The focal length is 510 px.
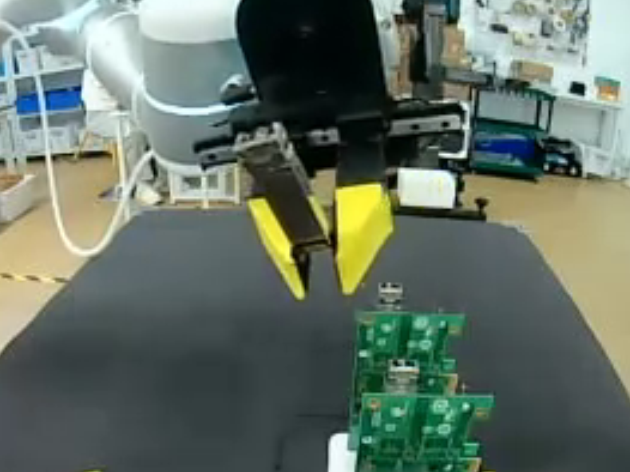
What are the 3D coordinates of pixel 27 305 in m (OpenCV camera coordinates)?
(-1.274, 0.272, 1.976)

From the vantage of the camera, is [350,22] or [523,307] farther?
[523,307]

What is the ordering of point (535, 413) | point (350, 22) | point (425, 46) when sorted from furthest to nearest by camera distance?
point (425, 46)
point (535, 413)
point (350, 22)

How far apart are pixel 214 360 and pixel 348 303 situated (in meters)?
0.18

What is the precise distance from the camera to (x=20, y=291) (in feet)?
6.89

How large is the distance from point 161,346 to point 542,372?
15.58 inches

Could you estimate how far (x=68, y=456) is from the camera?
35.4 cm

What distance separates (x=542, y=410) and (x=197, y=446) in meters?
0.31

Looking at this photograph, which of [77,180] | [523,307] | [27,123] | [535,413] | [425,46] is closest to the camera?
[535,413]

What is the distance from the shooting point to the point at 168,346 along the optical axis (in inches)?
19.97

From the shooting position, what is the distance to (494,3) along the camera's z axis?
376.2cm

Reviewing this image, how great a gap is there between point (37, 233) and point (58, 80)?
80.08 inches

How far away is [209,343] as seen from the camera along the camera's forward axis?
0.51 meters

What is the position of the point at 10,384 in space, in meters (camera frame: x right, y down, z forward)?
(-0.311, 0.142, 0.433)

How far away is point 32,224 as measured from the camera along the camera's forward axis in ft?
9.45

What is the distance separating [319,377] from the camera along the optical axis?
46.4cm

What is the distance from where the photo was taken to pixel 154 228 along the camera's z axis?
0.80m

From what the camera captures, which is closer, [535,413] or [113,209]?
[535,413]

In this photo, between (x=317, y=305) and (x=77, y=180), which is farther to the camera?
(x=77, y=180)

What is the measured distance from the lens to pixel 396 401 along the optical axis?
227mm

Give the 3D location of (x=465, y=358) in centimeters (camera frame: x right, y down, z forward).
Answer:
(15.4, 12.2, 49.0)

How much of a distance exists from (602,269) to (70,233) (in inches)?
115.80

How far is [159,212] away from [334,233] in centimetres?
74.2
